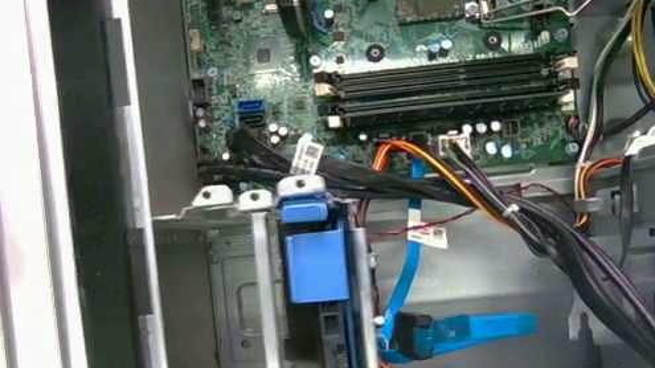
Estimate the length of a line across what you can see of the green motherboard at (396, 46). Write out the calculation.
True span: about 24.3 cm
Endpoints: (188, 46), (572, 46)
Apparent span = 572 - 188 = 384 px
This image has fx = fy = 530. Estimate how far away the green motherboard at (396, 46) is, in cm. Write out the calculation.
Distance from the camera = focal length * true span / apparent span = 530 * 24.3 / 384 = 33.5 cm
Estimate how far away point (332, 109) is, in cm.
32.3
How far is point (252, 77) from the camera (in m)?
0.337
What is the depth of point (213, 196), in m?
0.198
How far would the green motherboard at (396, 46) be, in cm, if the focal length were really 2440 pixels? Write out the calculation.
Distance from the camera = focal length * true span / apparent span = 2440 * 24.3 / 384 = 154.4 cm
